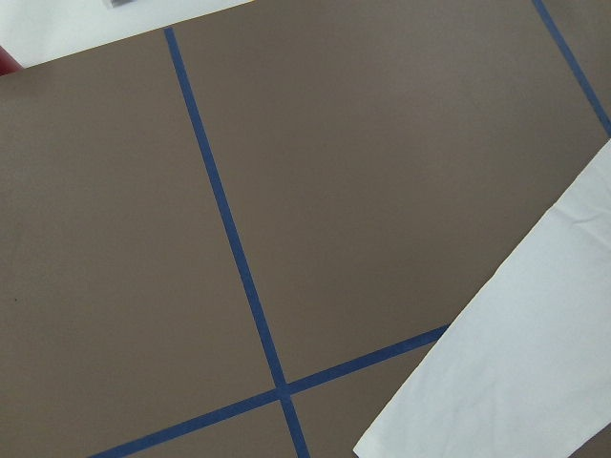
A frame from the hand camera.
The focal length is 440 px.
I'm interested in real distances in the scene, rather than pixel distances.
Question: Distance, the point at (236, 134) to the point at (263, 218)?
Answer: 0.095m.

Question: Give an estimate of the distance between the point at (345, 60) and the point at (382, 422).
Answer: 0.362m.

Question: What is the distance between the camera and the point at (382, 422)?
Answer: 0.389m.

